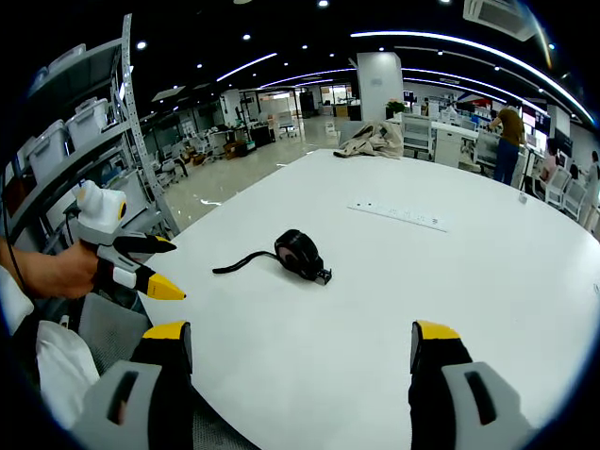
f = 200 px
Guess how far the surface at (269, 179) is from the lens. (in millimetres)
849
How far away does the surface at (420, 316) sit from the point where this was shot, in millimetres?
267
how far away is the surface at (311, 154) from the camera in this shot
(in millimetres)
1097
